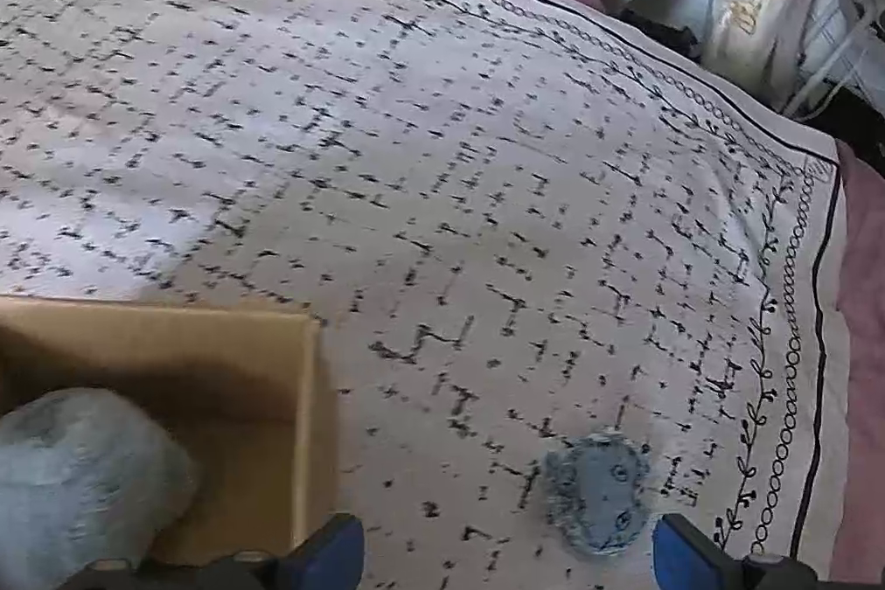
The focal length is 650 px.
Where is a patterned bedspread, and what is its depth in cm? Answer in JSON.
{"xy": [540, 231], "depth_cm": 40.3}
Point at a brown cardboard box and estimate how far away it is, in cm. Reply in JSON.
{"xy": [238, 381], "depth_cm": 25.1}
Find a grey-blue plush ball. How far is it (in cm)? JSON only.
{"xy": [73, 480], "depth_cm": 18.1}
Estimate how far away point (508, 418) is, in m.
0.340
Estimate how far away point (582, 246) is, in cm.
41.0
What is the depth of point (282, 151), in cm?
38.2
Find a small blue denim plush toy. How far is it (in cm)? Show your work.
Position in the image: (593, 480)
Endpoints: (589, 436), (607, 555)
Size in pixels = sqrt((607 - 589)^2 + (555 - 436)^2) = 120 px
Real size ≈ 6.3 cm
Distance from the camera = focal length * real size / size in pixels = 650 * 6.3 / 120 = 34.1 cm
